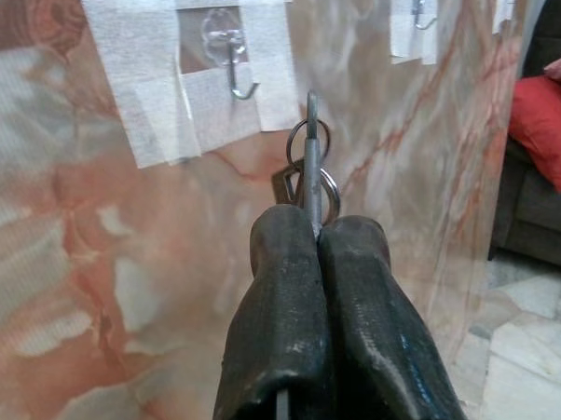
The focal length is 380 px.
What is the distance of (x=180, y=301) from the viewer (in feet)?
0.538

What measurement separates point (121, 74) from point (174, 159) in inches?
1.39

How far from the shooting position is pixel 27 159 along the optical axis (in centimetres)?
11.0

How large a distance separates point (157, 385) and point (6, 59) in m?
0.133

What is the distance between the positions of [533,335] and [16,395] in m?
1.311

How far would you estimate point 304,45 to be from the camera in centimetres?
18.8

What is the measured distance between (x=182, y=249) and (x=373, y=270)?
0.107 metres

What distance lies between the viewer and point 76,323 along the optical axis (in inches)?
5.18

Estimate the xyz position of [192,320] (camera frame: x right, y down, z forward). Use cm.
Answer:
(-4.0, 5.0, 17.2)

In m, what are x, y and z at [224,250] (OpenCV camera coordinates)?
(-0.027, 0.019, 0.178)

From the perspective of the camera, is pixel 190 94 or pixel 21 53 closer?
pixel 21 53

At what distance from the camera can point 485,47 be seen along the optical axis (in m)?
0.451

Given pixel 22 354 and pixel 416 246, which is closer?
pixel 22 354

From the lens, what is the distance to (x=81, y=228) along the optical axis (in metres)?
0.126

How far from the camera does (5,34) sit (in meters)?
0.101

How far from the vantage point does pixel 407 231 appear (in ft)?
1.189

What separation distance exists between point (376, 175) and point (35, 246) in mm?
226

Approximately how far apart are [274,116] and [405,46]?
153 millimetres

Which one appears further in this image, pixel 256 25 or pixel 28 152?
pixel 256 25

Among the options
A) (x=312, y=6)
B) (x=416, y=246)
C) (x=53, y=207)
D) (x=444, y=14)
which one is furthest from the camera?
(x=416, y=246)

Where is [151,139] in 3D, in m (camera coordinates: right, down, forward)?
(-0.047, -0.026, 0.138)

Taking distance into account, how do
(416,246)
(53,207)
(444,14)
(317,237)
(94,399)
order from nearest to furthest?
(317,237) < (53,207) < (94,399) < (444,14) < (416,246)

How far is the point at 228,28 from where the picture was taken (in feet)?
0.499
